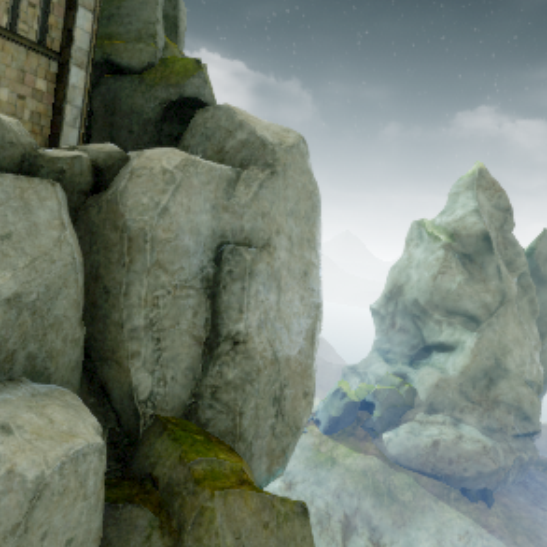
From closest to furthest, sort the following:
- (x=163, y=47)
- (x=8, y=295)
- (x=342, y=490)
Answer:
(x=8, y=295) < (x=163, y=47) < (x=342, y=490)

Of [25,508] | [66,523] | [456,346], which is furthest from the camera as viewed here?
[456,346]

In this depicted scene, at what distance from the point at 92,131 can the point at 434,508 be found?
1636 inches

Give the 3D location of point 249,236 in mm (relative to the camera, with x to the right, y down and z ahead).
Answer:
(-756, -1004, 16434)

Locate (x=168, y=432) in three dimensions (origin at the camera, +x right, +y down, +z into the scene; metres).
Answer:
(-2.51, 3.74, 13.73)

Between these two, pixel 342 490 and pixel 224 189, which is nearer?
pixel 224 189

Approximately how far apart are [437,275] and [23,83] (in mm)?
51207

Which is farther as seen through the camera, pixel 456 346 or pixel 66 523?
pixel 456 346

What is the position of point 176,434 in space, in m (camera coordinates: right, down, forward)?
(-2.31, 3.74, 13.60)

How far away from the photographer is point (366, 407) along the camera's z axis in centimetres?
5671

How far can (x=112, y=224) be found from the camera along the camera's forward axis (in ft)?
45.2

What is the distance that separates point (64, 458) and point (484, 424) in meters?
50.7

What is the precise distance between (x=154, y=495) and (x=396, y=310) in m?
53.9

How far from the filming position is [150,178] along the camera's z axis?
14.0 metres

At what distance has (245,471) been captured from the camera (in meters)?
13.6

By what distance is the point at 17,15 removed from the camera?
15500mm

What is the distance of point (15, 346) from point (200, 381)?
5.45 meters

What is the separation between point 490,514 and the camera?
49.2 m

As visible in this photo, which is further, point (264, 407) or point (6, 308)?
point (264, 407)

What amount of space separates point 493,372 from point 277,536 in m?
48.3

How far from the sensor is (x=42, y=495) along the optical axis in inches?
347

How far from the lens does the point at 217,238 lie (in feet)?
52.2

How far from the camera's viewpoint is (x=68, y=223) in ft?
41.0
